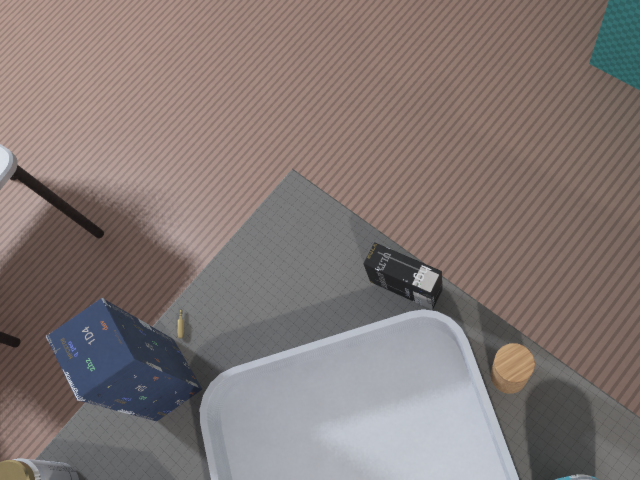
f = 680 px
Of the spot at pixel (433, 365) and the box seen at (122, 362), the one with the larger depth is the spot at pixel (433, 365).
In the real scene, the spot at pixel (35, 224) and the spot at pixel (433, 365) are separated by 1603 mm, point to point.
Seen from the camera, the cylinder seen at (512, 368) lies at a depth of 704 mm.
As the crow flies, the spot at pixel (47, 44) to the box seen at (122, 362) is 1944 mm.
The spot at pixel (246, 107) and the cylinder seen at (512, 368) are 1515 mm apart.
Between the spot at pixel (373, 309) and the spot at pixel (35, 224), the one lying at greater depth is the spot at pixel (35, 224).
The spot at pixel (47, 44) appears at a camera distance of 2292 mm.
